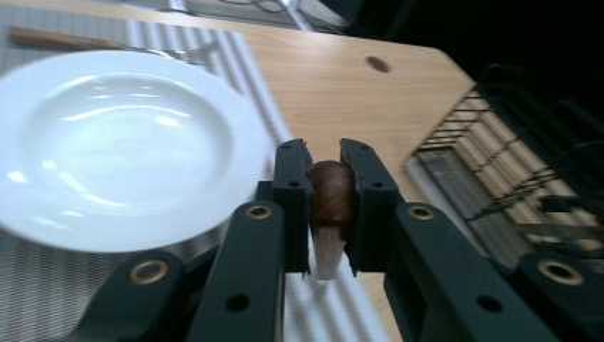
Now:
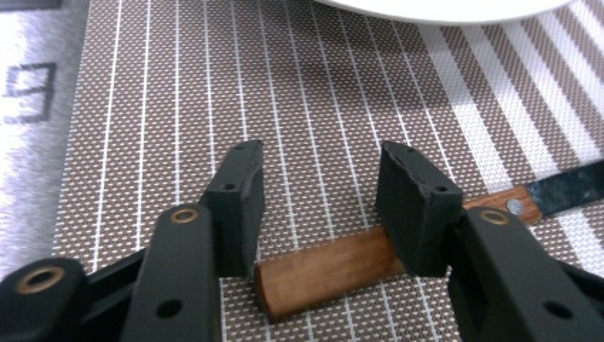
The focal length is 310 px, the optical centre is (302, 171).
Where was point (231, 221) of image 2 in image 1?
on the gripper
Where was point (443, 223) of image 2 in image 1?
on the gripper
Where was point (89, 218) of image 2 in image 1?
out of view
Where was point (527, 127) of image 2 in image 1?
hidden
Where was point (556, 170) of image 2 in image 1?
hidden
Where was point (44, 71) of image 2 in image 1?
out of view
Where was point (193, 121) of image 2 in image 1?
out of view
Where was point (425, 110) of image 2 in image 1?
hidden
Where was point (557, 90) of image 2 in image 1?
hidden
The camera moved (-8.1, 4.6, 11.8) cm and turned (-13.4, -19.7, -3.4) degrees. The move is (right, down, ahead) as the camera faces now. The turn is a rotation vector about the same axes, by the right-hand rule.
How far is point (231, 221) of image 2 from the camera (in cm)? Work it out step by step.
In image 1: it moves with the camera, so can't triangulate
Depth by eye ~ 7.1 cm
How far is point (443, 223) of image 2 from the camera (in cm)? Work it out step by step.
In image 1: it moves with the camera, so can't triangulate
Depth by eye ~ 7.0 cm
